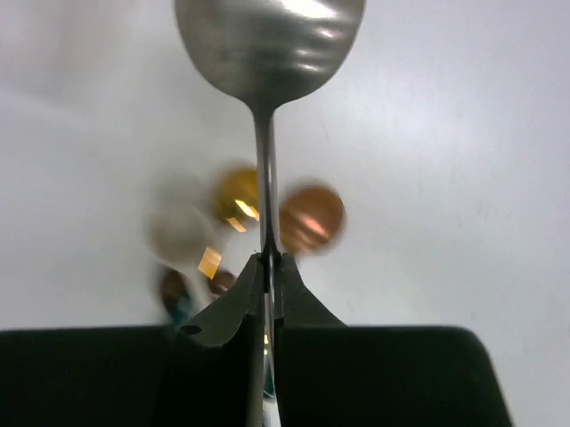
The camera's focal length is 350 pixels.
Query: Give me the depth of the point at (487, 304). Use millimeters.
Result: Roughly 299 mm.
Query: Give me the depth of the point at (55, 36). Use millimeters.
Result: Roughly 246 mm.
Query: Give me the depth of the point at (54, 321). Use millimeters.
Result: Roughly 298 mm.
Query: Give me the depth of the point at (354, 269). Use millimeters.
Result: Roughly 291 mm.
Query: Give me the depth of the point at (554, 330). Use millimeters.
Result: Roughly 305 mm.
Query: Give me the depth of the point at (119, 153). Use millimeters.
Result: Roughly 269 mm.
